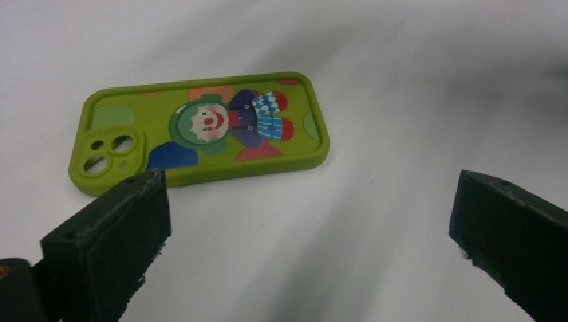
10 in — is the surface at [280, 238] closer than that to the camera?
yes
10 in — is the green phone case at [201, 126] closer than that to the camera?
yes
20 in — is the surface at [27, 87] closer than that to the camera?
yes
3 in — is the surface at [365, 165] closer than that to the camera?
no
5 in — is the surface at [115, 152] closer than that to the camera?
no
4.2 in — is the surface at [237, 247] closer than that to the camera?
no
